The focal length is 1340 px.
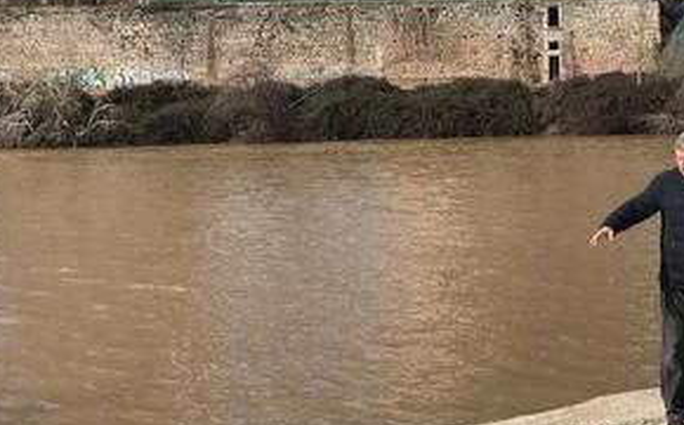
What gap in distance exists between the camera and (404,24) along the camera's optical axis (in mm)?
68149

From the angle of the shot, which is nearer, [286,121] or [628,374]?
[628,374]

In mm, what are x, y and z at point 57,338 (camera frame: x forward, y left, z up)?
(15195, 3137, -1399)

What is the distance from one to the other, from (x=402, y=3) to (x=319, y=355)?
55.8 m

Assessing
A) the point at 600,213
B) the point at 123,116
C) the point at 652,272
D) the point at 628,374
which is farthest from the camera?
the point at 123,116

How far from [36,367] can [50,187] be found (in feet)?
83.3

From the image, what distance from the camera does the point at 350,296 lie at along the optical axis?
57.9 feet

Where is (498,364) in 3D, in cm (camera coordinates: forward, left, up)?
(1281, -150, -146)

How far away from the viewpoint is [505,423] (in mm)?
9554

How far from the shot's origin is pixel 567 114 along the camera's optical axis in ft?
196

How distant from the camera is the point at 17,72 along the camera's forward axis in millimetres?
66320

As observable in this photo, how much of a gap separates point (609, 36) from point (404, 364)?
56524mm

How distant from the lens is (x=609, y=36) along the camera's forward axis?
67.1 metres

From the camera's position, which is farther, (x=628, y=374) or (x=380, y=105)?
(x=380, y=105)

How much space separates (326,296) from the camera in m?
17.7

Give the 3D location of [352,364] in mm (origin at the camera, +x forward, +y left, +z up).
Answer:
(13202, -107, -1492)

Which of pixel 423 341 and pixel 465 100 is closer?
pixel 423 341

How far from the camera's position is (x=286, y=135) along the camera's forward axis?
6091 centimetres

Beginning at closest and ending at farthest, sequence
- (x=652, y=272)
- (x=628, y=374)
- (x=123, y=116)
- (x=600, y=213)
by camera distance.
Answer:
(x=628, y=374) < (x=652, y=272) < (x=600, y=213) < (x=123, y=116)

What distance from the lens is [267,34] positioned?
67904 millimetres

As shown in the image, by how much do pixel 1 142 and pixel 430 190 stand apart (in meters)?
30.3

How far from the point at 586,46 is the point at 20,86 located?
2749 centimetres

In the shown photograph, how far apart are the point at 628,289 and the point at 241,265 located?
6803 mm
